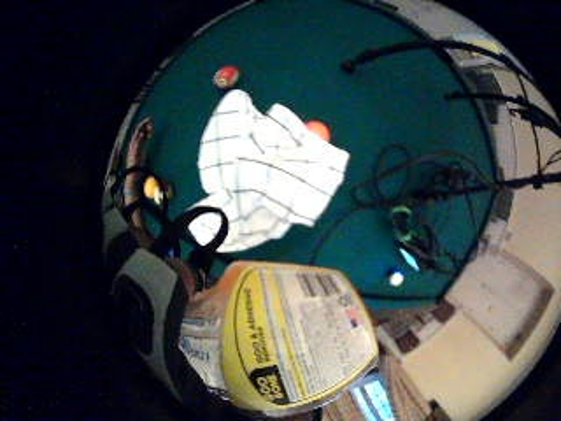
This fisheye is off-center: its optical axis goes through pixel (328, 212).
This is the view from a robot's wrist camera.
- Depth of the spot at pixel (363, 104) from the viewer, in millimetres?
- 272 millimetres
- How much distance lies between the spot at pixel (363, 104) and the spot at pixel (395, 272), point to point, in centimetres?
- 50.3 centimetres
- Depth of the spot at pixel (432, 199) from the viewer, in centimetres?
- 31.6 centimetres
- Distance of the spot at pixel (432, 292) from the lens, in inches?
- 23.3 inches
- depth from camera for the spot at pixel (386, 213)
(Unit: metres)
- 0.363 metres
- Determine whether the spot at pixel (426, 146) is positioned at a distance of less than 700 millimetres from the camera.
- yes
